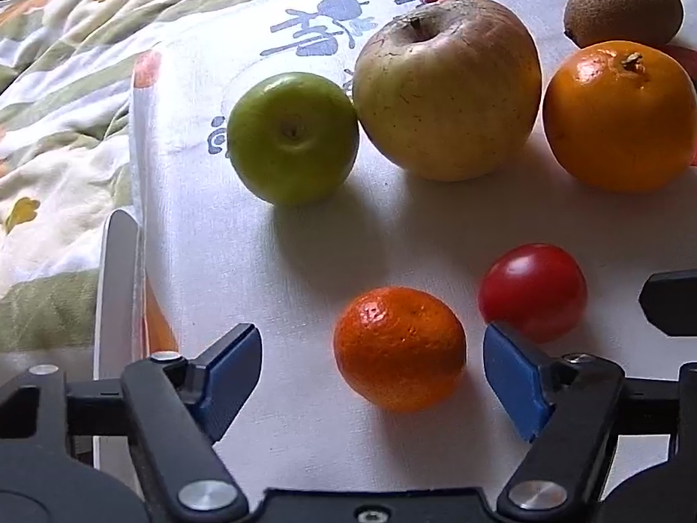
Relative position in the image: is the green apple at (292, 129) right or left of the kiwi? Left.
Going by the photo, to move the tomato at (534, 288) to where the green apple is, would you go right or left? Left.
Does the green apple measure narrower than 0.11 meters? Yes.
